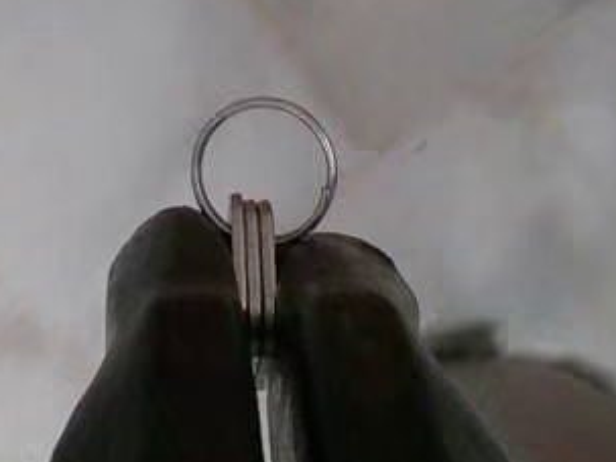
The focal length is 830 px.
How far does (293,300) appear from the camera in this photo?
0.262ft

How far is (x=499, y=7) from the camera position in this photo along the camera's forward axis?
0.67m

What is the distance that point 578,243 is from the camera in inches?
26.91

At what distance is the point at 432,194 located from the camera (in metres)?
0.67

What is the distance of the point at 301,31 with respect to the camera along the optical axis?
0.66 m

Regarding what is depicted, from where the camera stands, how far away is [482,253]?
0.68m

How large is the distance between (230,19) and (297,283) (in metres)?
0.60

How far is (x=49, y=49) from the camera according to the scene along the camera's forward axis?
645 mm

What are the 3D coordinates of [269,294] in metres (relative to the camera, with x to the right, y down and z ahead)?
(-0.004, 0.006, 0.083)

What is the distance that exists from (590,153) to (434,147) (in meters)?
0.12

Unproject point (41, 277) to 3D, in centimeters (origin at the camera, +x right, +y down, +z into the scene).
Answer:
(-21.5, 3.9, 64.9)

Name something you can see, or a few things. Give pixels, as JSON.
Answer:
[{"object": "silver key ring", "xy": [263, 161]}]

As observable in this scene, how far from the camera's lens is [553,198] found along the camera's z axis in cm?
68.1

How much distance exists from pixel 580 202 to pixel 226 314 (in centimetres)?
64.6

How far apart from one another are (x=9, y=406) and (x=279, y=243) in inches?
24.33
